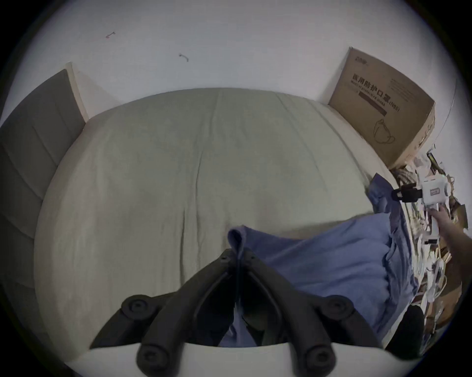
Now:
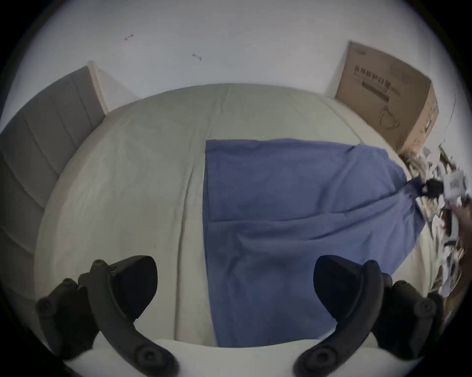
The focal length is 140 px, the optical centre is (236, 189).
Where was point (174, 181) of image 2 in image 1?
[164, 237]
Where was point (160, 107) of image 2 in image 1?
[142, 120]
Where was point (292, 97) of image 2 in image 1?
[286, 107]
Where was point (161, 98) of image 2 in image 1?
[143, 105]
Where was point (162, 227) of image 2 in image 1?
[162, 288]
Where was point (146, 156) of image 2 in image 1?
[128, 197]
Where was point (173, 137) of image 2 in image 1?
[157, 171]
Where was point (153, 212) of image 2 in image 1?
[149, 271]
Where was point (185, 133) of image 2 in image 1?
[169, 165]
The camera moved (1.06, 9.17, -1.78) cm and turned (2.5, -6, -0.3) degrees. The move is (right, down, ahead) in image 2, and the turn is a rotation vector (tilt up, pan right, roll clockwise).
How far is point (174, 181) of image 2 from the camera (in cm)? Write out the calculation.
Match in image 1: (164, 237)
Lens distortion: too large to triangulate
Depth by eye ≈ 20.9 cm
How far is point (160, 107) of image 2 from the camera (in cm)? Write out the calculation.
Match in image 1: (142, 120)
Lens distortion: too large to triangulate
Depth by eye ≈ 40.9 cm
